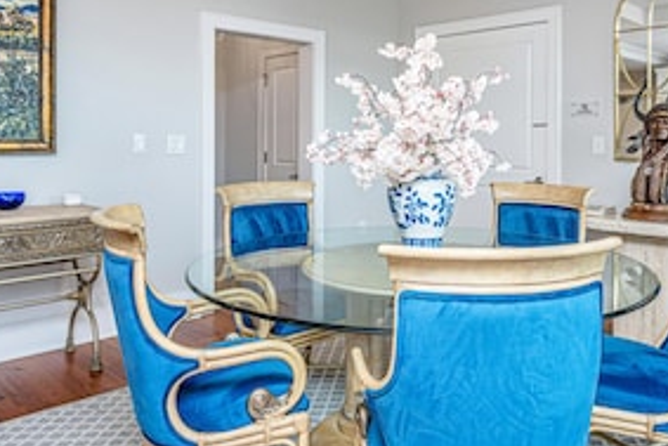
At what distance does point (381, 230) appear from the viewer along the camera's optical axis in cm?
343

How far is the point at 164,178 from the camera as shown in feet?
13.9

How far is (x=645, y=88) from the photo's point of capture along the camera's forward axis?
3.91 m

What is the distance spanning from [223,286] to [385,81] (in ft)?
10.8

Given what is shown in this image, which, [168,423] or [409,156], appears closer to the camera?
[168,423]

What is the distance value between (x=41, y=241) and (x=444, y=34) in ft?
11.1

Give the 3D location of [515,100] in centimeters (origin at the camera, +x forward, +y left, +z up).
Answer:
(473, -139, 95)

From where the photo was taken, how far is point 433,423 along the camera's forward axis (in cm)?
145

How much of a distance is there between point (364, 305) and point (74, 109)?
254cm

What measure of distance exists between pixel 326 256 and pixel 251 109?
4.29 m

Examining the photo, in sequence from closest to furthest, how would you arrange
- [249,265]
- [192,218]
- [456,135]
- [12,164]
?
[456,135]
[249,265]
[12,164]
[192,218]

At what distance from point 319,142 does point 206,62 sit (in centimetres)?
216

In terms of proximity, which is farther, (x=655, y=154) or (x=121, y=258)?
(x=655, y=154)

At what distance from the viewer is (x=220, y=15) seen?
14.3 feet

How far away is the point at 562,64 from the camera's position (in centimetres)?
437

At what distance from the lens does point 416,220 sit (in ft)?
7.98

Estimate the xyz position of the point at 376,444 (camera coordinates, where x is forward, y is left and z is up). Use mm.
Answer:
(1687, -114, -542)

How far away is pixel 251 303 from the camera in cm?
225

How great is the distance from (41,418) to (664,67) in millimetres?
3851

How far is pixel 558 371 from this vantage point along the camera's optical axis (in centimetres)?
142

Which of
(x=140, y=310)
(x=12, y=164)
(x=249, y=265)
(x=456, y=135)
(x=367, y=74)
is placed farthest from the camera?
(x=367, y=74)

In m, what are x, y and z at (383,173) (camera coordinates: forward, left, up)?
(2.38, -0.19, 0.19)

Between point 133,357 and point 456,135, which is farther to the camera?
point 456,135
